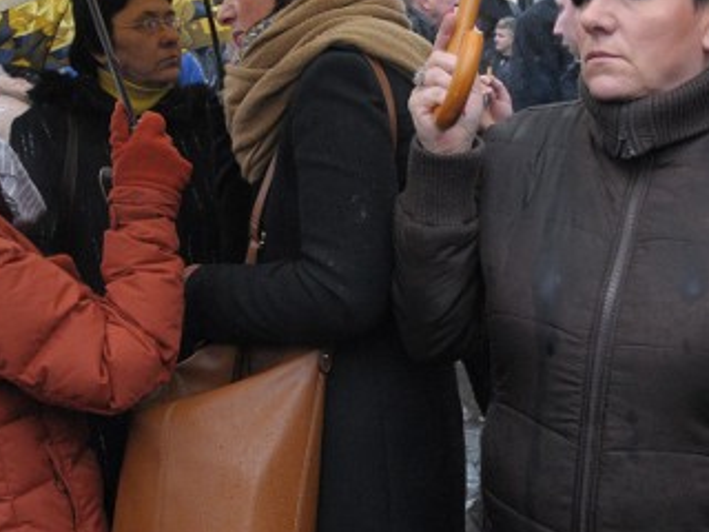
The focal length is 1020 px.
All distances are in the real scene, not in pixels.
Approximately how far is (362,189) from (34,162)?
1206 mm

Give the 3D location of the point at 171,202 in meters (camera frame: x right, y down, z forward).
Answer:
(-0.35, -0.12, 1.99)

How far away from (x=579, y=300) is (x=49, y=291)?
0.90 meters

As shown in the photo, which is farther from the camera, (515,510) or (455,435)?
(455,435)

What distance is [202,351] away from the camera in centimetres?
210

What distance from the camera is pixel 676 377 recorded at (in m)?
1.60

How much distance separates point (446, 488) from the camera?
211 cm

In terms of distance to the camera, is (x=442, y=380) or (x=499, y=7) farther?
(x=499, y=7)

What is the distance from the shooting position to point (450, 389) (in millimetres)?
2179

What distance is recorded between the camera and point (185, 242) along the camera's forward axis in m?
2.57

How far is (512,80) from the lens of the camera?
24.6 ft

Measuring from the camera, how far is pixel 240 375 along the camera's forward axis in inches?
81.5

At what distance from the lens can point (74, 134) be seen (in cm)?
277

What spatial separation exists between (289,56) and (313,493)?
0.84 m

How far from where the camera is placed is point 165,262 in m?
1.95

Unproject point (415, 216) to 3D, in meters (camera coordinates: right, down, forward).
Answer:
(0.11, -0.09, 1.80)

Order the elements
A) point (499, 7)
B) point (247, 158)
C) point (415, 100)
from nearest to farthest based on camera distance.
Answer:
point (415, 100)
point (247, 158)
point (499, 7)

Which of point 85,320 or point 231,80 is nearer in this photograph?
point 85,320

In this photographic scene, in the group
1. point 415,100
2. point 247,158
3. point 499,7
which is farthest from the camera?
point 499,7

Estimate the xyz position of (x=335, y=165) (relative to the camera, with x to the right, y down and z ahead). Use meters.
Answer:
(-0.03, -0.19, 1.88)

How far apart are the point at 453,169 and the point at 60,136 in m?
1.40

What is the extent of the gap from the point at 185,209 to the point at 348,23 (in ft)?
2.54

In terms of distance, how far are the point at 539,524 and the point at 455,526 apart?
0.41 m
